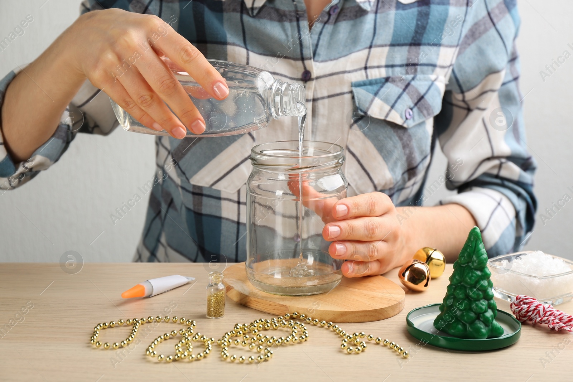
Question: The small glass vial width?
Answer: 1.4 cm

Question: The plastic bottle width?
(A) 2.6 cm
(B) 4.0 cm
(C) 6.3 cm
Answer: C

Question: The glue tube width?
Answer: 1.4 cm

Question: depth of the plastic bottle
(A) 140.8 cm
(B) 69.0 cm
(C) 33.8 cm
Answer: B

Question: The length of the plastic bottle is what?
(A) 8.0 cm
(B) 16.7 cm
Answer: B

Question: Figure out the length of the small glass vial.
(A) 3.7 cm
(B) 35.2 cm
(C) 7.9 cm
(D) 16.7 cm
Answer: A

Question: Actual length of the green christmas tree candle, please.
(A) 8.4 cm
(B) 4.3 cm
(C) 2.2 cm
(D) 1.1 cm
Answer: A

